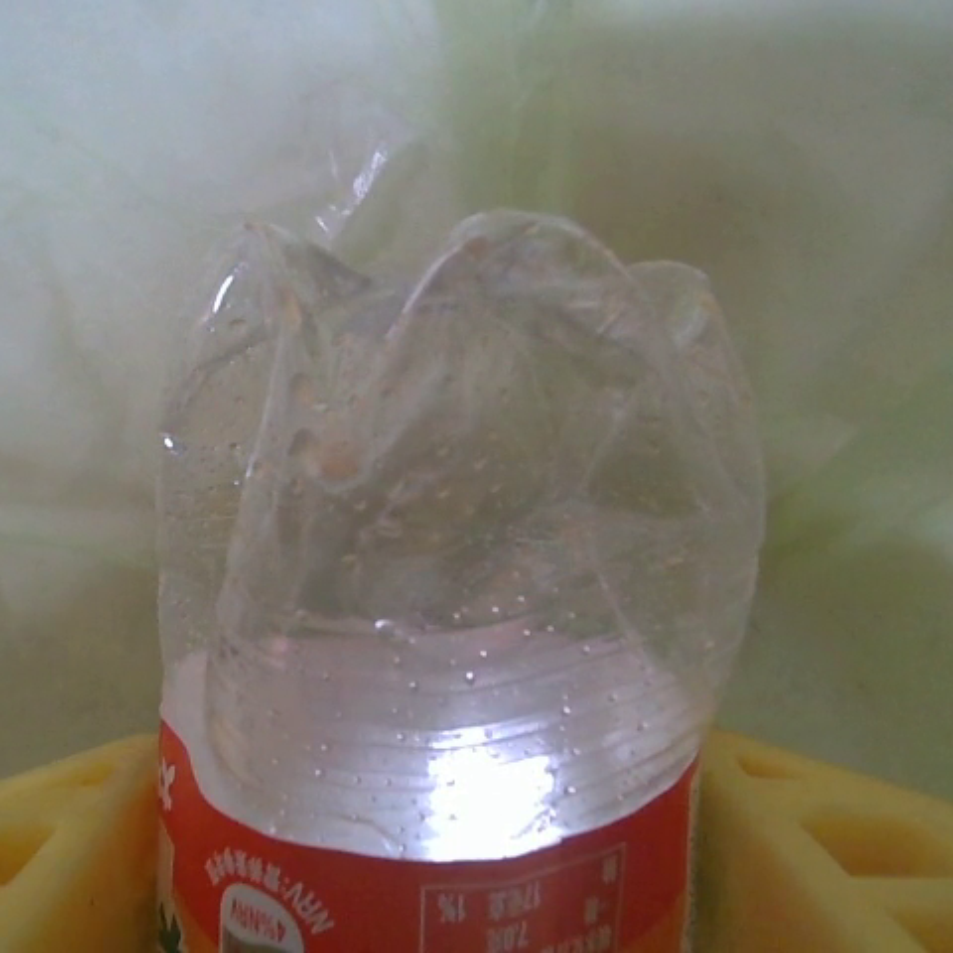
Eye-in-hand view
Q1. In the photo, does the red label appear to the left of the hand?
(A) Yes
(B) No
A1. (A) Yes

